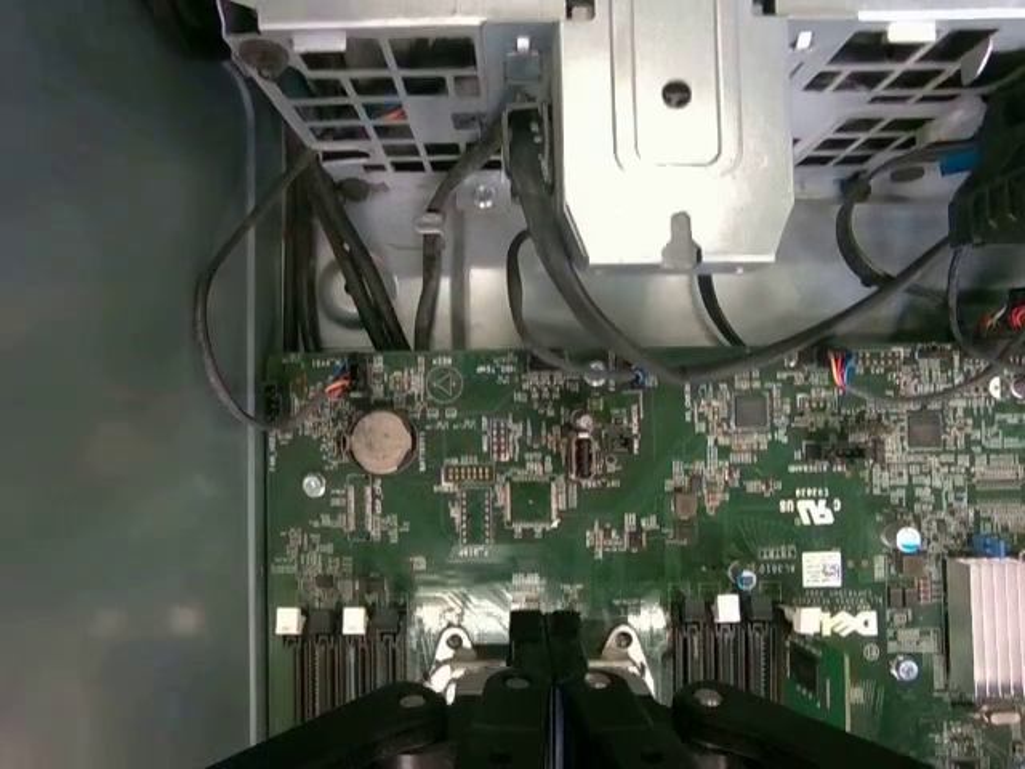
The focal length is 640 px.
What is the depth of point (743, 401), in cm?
21.2
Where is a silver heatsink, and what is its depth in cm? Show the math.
Pixel: (984, 585)
Edge pixels: (985, 559), (985, 699)
Span in pixels = 699 - 559 = 140 px
Actual span ≈ 4.4 cm
Distance from the camera = focal length * actual span / span in pixels = 640 * 4.4 / 140 = 20.1 cm
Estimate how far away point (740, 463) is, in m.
0.211
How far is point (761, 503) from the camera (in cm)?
21.0
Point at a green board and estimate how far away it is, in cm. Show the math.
Pixel: (546, 489)
Edge pixels: (268, 551), (942, 562)
Span in pixels = sqrt((942 - 268)^2 + (562 - 551)^2) = 674 px
Actual span ≈ 22.5 cm
Distance from the camera = focal length * actual span / span in pixels = 640 * 22.5 / 674 = 21.4 cm
